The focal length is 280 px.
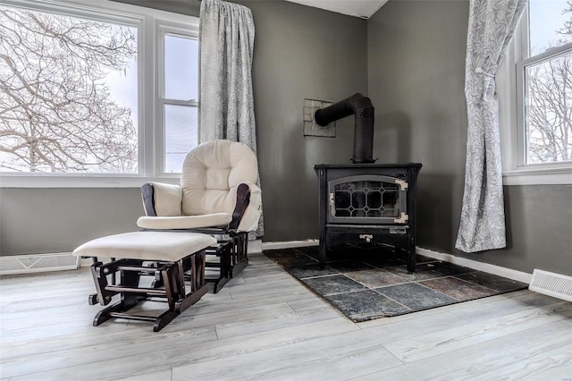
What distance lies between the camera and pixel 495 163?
6.26 feet

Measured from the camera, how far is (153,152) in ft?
8.57

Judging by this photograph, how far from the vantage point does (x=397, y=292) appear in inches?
65.9

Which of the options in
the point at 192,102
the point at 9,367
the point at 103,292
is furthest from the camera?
the point at 192,102

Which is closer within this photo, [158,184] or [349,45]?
[158,184]

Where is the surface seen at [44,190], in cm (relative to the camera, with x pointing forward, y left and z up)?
(229, 199, 0)

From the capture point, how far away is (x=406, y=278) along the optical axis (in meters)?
1.94

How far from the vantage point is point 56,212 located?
7.58ft

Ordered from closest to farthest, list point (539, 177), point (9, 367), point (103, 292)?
point (9, 367) < point (103, 292) < point (539, 177)

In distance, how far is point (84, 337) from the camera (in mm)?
1195

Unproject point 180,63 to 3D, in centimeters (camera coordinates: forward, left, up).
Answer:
(276, 104, 126)

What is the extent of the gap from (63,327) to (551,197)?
9.15 ft

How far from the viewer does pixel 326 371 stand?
0.96 m

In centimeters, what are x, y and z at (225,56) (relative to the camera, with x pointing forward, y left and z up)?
(271, 59, 131)

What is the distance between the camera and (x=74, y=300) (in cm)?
161

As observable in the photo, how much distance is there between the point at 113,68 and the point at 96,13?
18.9 inches

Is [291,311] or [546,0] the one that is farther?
[546,0]

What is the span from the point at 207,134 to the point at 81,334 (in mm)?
1818

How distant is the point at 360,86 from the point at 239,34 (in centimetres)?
150

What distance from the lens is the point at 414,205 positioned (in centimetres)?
206

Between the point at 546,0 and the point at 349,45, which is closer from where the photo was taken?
the point at 546,0

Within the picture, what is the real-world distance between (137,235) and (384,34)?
3.16m

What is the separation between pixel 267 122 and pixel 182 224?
1.59 meters
